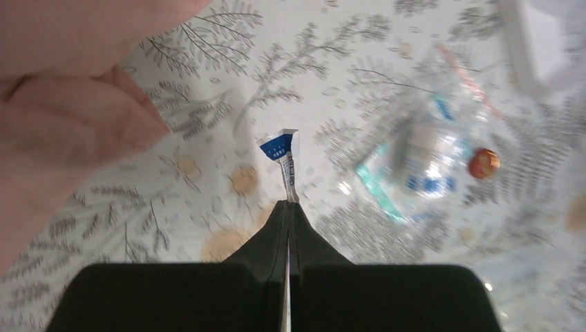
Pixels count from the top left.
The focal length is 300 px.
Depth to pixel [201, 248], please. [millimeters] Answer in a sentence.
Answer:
The distance between the camera and pixel [201, 248] comes out to 203 millimeters.
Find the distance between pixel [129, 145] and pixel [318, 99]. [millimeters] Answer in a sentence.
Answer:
The distance separating pixel [129, 145] and pixel [318, 99] is roughly 118 millimeters.
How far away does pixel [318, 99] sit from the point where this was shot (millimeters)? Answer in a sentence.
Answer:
The distance between the lens and pixel [318, 99] is 200 millimeters.
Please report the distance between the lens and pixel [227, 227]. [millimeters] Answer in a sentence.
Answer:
The depth of pixel [227, 227] is 205 millimeters.
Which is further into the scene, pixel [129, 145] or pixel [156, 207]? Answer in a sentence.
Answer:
Ranking pixel [129, 145] and pixel [156, 207] by depth, the farther comes out as pixel [156, 207].
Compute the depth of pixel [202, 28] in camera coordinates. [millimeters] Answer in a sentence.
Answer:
Along the camera's viewing axis, pixel [202, 28] is 170 millimeters out.
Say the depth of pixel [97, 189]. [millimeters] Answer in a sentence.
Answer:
Looking through the camera, pixel [97, 189] is about 175 millimeters away.
